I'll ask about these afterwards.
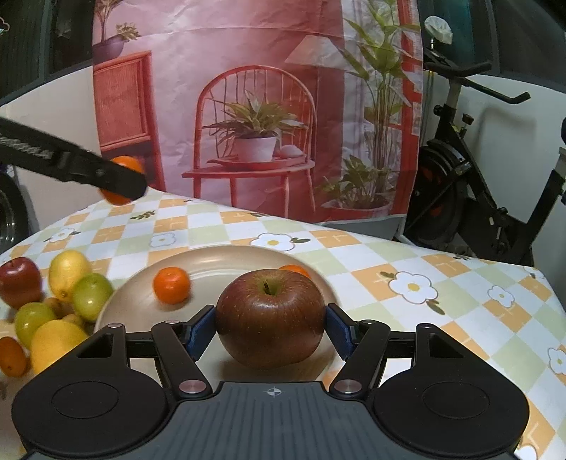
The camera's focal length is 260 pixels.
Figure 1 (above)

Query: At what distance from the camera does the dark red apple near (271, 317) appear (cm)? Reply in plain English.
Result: Depth: 11.9 cm.
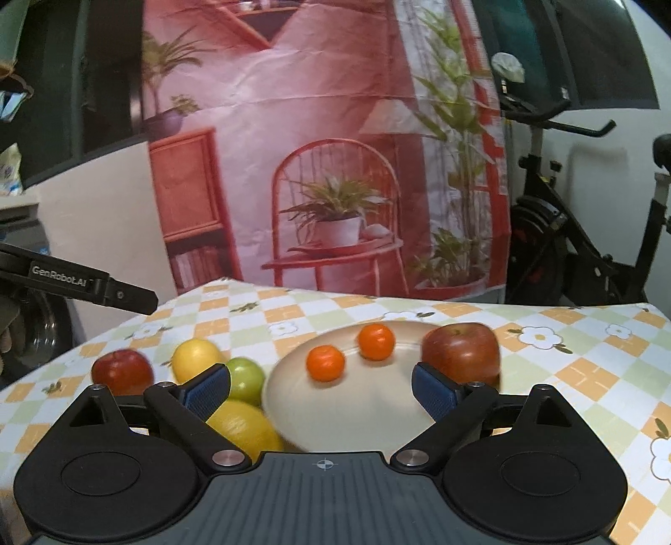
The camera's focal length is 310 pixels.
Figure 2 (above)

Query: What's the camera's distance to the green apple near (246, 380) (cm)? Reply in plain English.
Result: It's about 24.9 cm away.
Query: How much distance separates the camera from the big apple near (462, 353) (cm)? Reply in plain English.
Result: It's roughly 20.5 cm from the lens.
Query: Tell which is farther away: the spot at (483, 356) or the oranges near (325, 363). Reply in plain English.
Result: The oranges near (325, 363).
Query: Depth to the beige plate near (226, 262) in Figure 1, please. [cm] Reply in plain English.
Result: The beige plate near (226, 262) in Figure 1 sits about 27.2 cm away.
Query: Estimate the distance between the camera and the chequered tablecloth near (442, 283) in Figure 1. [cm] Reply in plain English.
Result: Somewhere near 25.1 cm.
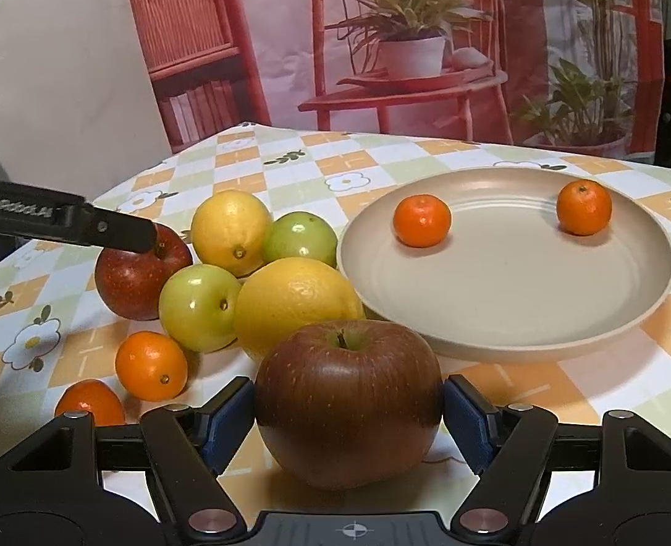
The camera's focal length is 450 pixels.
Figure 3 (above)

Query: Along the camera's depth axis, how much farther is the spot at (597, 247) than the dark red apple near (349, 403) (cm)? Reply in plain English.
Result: Around 13.8 cm, I think.
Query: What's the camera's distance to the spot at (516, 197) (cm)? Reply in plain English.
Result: 31.6 cm, roughly.
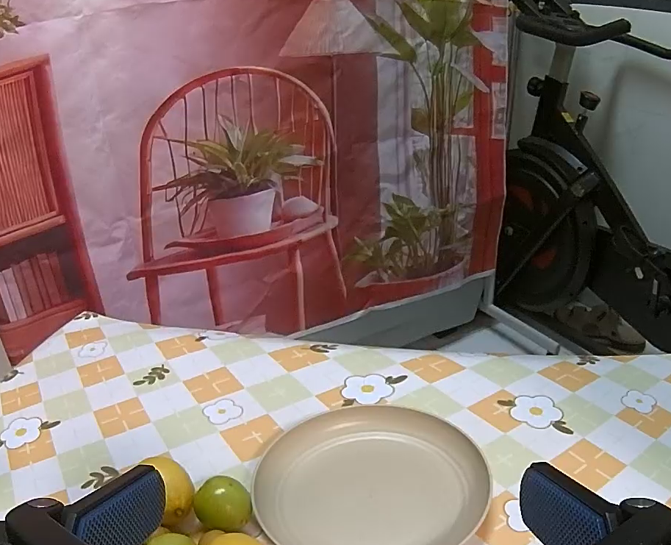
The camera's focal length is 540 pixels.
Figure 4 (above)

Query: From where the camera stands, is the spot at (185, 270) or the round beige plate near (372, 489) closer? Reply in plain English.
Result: Going with the round beige plate near (372, 489).
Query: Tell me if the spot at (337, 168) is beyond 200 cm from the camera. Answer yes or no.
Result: no
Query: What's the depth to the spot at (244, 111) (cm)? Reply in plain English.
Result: Roughly 101.1 cm from the viewpoint.
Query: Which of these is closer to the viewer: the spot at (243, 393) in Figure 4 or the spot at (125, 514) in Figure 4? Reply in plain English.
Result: It's the spot at (125, 514) in Figure 4.
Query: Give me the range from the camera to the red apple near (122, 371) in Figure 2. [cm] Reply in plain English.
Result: Depth: 25.1 cm.
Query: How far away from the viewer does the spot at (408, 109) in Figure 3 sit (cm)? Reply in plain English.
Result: About 92.6 cm.
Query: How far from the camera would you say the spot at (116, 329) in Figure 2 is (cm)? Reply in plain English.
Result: It's roughly 48.5 cm from the lens.
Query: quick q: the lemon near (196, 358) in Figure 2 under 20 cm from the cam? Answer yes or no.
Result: no
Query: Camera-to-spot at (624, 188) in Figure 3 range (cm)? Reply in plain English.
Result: Looks like 32.9 cm.
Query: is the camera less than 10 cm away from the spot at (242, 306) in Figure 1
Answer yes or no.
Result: no
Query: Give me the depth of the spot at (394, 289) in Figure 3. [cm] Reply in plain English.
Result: It's roughly 26.2 cm from the lens.
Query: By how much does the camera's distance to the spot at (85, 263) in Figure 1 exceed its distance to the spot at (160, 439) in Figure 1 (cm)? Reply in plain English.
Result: Around 19.2 cm, I think.
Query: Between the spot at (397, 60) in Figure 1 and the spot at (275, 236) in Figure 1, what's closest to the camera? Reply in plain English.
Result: That would be the spot at (275, 236) in Figure 1.
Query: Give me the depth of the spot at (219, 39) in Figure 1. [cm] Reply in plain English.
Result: 62.9 cm from the camera.
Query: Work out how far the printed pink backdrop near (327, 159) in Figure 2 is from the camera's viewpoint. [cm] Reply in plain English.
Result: About 87.6 cm from the camera.
